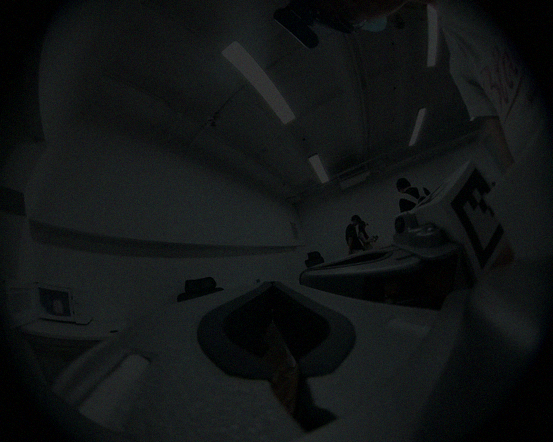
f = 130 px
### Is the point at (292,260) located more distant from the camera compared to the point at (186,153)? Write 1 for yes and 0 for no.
1

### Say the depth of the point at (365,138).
264 centimeters

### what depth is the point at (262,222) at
282 centimeters

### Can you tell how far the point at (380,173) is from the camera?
343 centimeters

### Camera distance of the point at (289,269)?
331 centimeters

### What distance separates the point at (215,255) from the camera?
176 centimeters

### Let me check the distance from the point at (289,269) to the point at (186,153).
341 centimeters

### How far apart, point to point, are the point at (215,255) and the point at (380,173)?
507 centimeters

